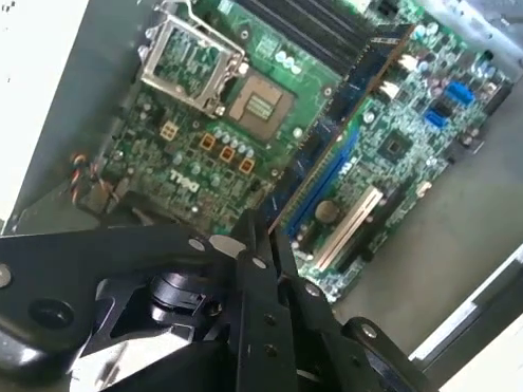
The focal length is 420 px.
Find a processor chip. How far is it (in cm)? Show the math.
Pixel: (262, 104)
Endpoints: (245, 130), (274, 83)
Size in pixels = sqrt((274 - 245)**2 + (130 - 83)**2) = 55 px
Real size ~ 4.1 cm
Distance = focal length * real size / size in pixels = 420 * 4.1 / 55 = 31.3 cm
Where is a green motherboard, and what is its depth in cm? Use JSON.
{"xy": [201, 156], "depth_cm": 34.6}
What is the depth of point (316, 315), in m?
0.112
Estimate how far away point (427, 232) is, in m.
0.334
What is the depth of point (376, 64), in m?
0.141
